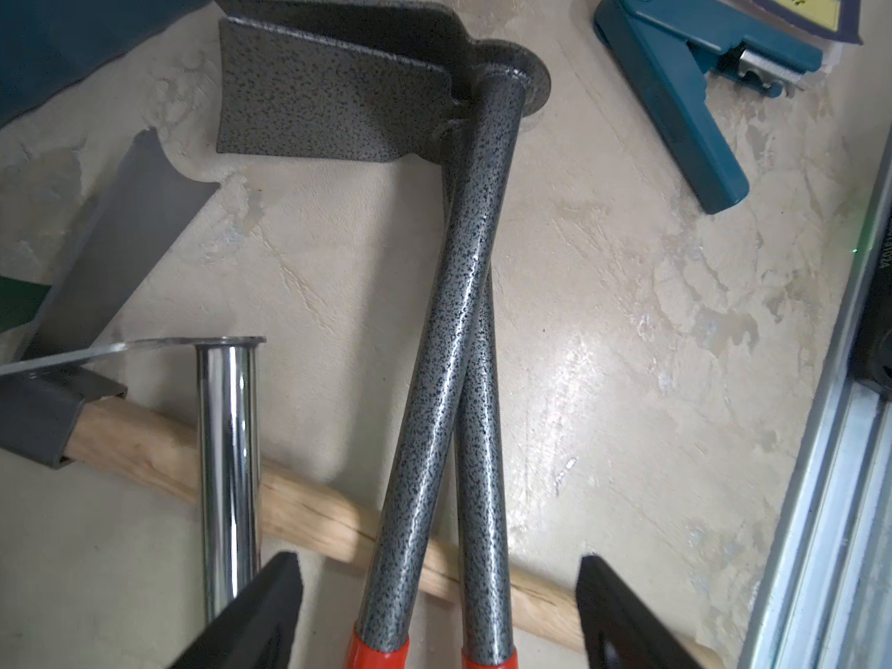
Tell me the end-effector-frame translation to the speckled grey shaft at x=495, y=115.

right by 2.2 cm, up by 9.4 cm and forward by 12.9 cm

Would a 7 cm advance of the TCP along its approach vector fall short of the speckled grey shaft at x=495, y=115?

yes

